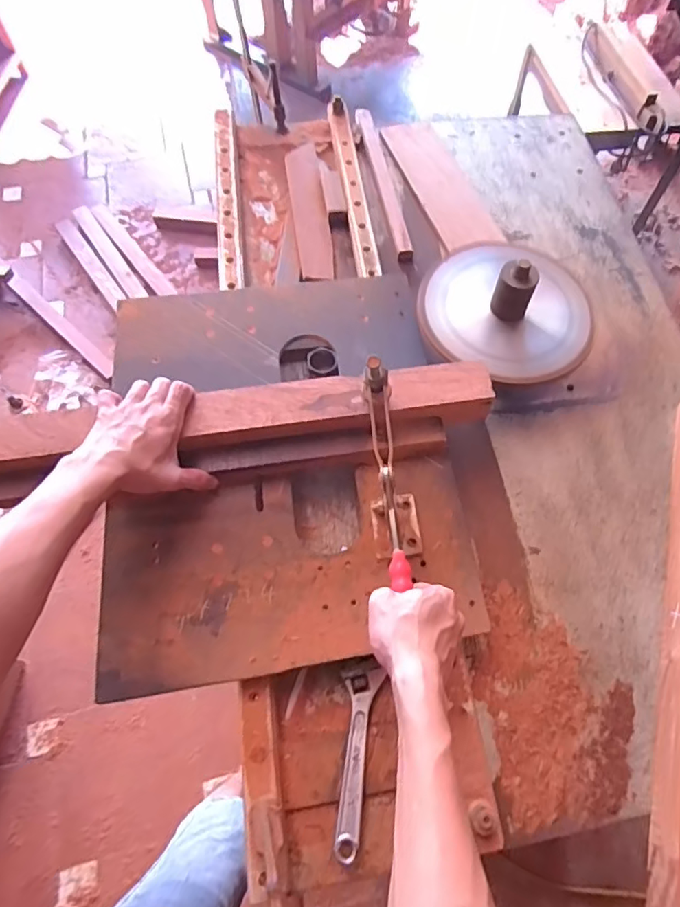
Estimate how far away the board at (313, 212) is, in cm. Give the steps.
Edge pixels: (301, 145), (321, 280)
Actual size ≈ 22.4 cm
Size in the image = √((321 − 301)² + (280 − 145)²) = 136 px
Focal length ≈ 530 px
Distance = focal length × actual size / size in the image = 530 × 22.4 / 136 = 87.3 cm
